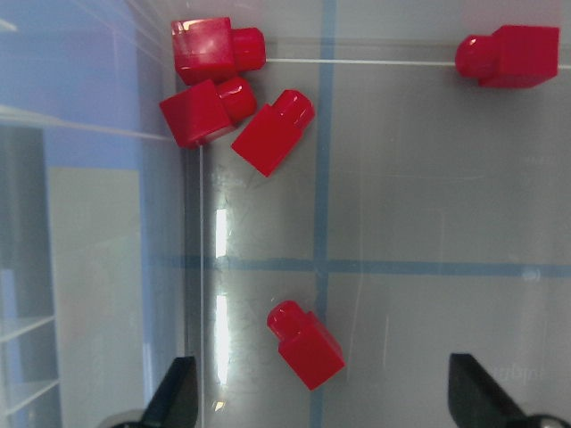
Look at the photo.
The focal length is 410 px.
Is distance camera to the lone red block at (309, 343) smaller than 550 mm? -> Yes.
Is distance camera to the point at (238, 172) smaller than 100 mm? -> No.
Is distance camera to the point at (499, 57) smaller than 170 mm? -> No.
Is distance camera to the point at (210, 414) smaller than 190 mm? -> No.
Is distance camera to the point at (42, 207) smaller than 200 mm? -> Yes.
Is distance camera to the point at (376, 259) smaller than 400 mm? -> Yes.
